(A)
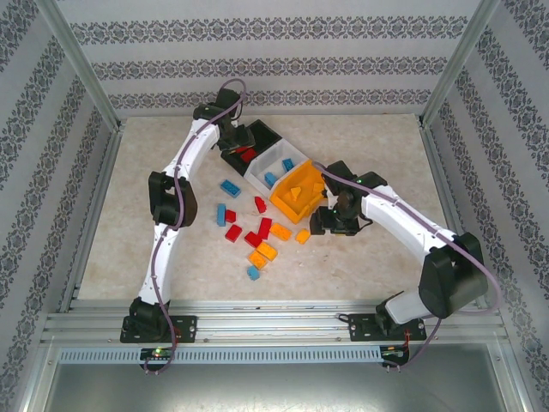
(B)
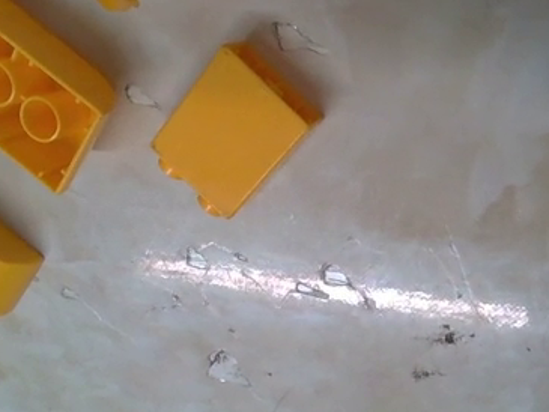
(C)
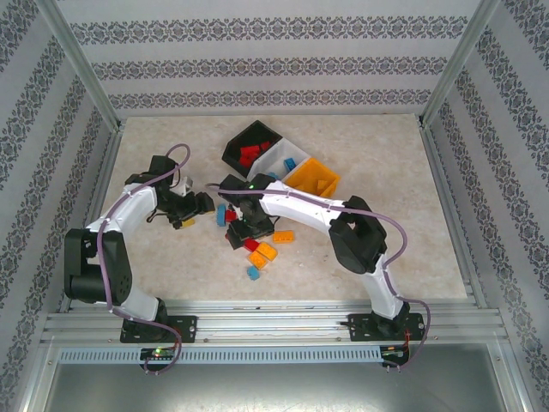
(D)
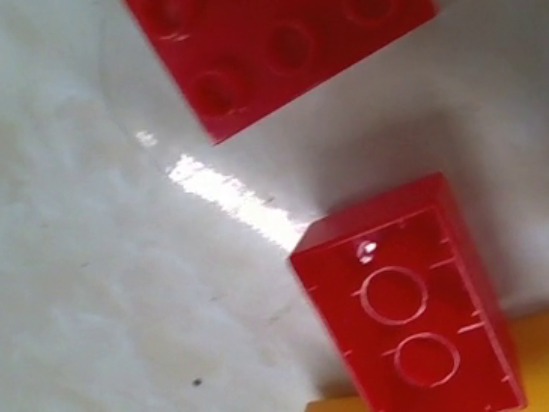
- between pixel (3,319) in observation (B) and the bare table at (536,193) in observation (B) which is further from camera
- pixel (3,319) in observation (B)
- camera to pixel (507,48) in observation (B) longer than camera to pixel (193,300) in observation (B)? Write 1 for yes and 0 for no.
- 0
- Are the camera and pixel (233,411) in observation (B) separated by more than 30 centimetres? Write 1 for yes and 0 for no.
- 0
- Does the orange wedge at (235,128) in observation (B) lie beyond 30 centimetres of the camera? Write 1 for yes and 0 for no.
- 0
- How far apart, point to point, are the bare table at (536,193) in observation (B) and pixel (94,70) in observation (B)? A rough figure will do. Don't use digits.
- thirteen centimetres
